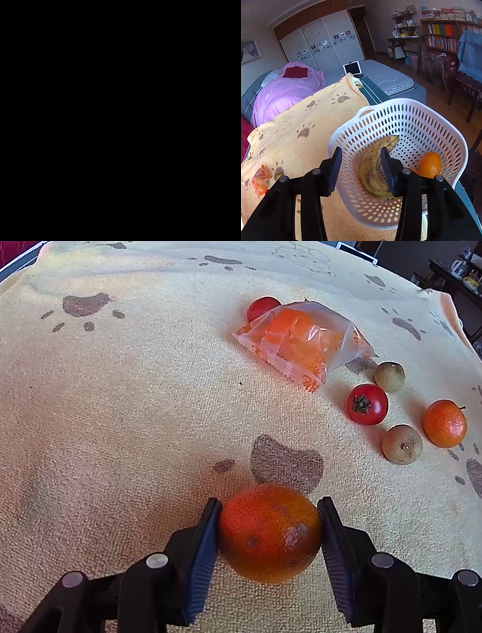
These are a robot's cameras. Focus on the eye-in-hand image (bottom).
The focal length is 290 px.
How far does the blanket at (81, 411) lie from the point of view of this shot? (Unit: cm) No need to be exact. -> 14 cm.
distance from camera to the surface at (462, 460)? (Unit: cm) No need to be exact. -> 20 cm.
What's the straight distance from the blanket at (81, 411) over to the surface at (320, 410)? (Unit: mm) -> 146 mm.
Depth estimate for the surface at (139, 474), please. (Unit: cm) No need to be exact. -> 13 cm.
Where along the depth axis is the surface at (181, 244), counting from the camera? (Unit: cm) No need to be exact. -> 30 cm.
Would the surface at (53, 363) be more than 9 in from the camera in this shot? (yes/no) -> No.
